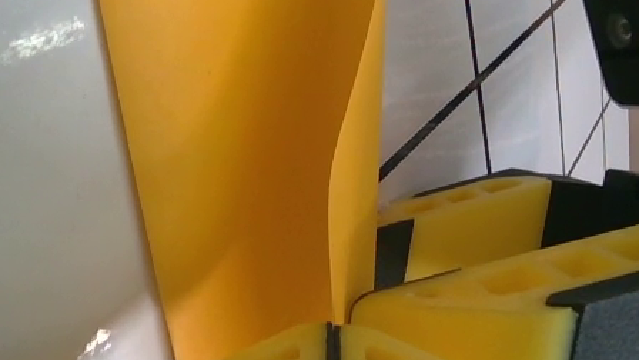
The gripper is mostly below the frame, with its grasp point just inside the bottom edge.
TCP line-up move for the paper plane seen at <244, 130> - 1.8 centimetres left; 2.4 centimetres up
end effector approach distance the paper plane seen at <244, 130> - 3.6 centimetres
